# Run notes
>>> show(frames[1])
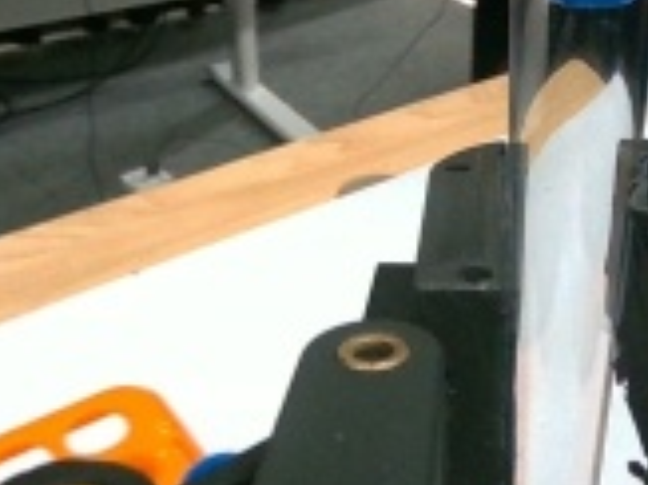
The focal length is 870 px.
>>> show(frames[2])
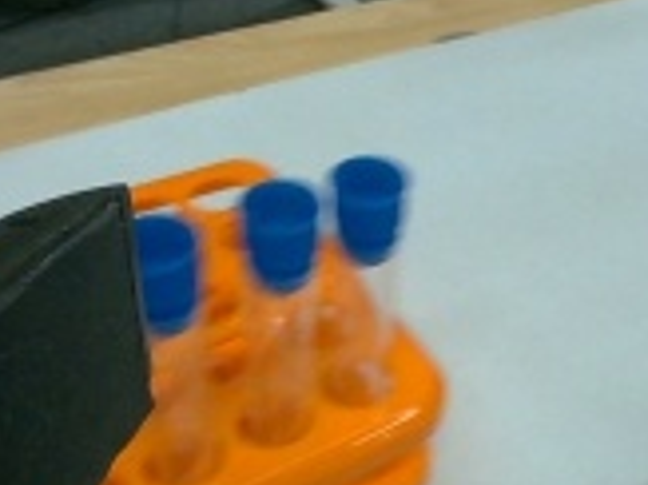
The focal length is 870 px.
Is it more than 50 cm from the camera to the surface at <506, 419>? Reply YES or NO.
NO.
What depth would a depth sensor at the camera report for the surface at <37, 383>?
7.7 cm.
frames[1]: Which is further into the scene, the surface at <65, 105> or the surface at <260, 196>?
The surface at <65, 105>.
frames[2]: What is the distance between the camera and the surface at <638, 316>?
30.5 cm.
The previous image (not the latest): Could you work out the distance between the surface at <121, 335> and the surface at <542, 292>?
33.3 cm.
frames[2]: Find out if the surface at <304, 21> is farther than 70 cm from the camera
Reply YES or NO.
NO.
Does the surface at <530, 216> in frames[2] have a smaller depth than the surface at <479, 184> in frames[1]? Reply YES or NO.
NO.
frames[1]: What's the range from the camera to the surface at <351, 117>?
187.5 cm.
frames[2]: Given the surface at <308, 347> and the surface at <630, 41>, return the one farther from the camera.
The surface at <630, 41>.
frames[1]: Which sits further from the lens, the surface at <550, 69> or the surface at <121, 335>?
The surface at <121, 335>.
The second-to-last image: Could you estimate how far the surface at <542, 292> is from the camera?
8.0 cm.
